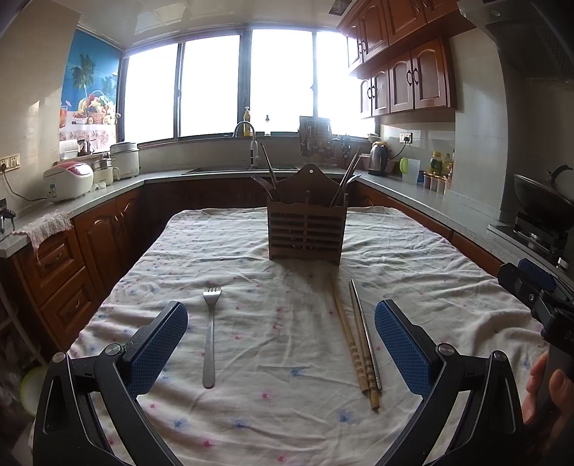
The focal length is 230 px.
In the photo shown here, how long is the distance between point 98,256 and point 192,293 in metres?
0.943

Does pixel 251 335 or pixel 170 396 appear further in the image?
pixel 251 335

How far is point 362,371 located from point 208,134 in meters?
2.184

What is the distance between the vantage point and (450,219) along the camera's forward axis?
59.9 centimetres

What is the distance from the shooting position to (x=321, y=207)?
40.4cm

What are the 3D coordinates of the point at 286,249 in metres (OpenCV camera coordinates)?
(0.000, 0.032, 0.446)

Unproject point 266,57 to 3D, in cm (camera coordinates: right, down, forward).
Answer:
(-17.9, -170.1, 171.3)

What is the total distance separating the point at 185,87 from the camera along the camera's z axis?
1737 millimetres

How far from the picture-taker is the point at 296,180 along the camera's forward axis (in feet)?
1.496

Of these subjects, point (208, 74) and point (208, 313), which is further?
point (208, 74)

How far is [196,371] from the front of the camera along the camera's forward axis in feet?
0.658

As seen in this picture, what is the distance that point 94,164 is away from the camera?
1080 millimetres

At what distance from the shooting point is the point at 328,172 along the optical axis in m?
1.511

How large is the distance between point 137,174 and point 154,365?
1983 millimetres

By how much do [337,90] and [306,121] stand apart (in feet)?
2.092

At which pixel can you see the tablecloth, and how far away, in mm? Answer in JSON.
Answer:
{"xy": [290, 430], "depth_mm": 146}

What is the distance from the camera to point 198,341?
0.243 metres

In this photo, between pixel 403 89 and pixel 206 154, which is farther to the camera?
pixel 206 154
